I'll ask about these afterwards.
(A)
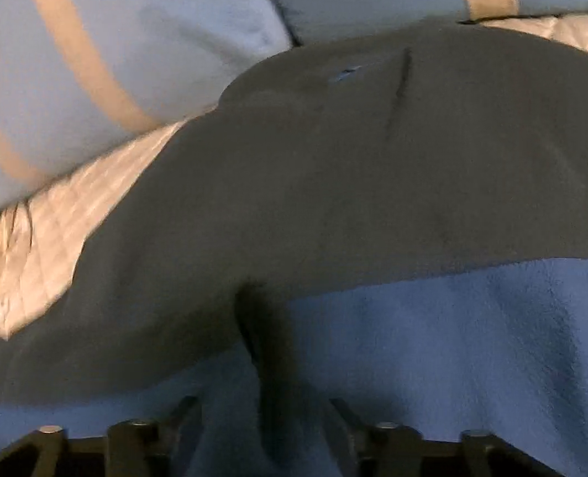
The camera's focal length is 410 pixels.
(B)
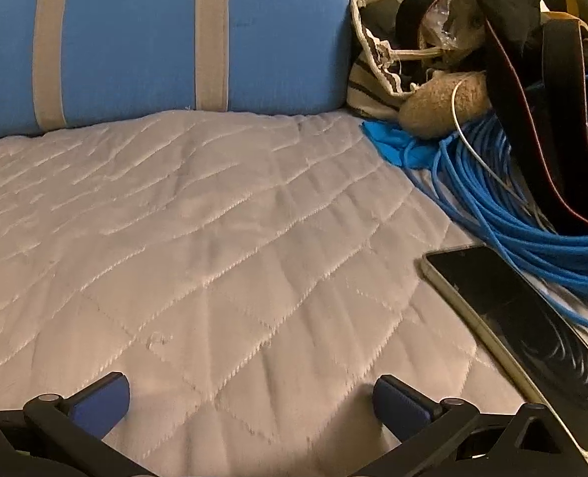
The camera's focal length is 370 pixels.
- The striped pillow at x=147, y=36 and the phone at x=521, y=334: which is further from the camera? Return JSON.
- {"value": "striped pillow"}
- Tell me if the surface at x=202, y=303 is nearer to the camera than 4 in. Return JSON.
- {"value": false}
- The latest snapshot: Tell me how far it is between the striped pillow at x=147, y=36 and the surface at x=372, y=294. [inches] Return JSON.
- {"value_in": 16.2}
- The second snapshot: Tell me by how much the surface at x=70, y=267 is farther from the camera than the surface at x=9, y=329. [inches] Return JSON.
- {"value_in": 1.7}
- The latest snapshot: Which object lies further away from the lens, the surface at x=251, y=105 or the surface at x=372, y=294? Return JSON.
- {"value": "surface at x=251, y=105"}
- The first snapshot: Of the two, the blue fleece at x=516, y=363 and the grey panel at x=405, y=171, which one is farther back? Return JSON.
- {"value": "grey panel"}
